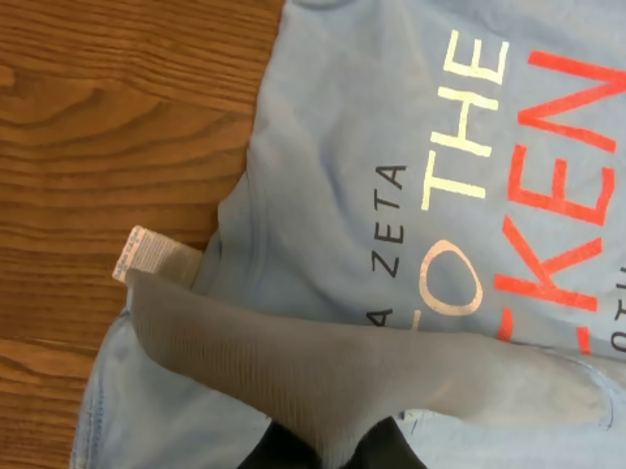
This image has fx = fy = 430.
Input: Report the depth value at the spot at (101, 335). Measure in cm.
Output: The camera is 19.8 cm from the spot at (101, 335).
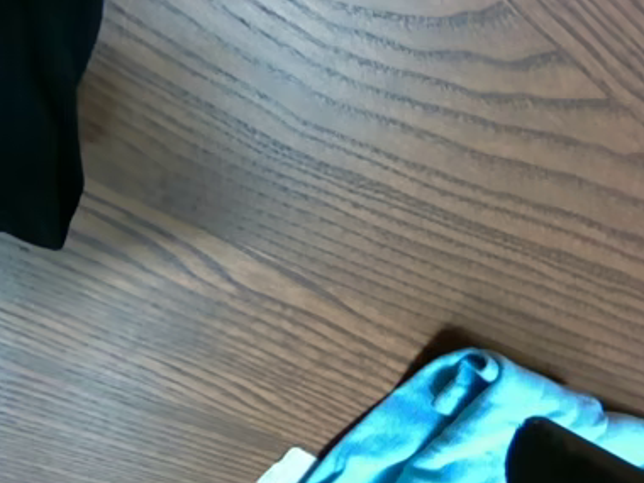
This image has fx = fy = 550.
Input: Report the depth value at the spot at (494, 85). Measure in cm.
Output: The camera is 21.1 cm from the spot at (494, 85).
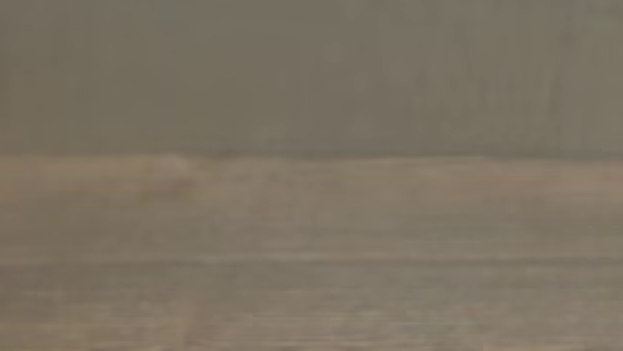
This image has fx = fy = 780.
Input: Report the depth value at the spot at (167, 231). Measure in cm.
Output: The camera is 50.5 cm from the spot at (167, 231).
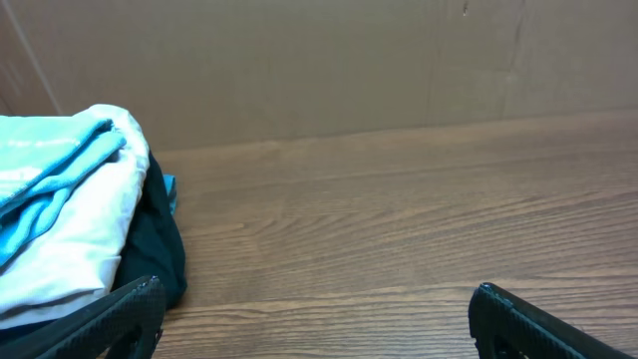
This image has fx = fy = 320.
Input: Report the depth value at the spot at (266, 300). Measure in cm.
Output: The camera is 29.9 cm from the spot at (266, 300).
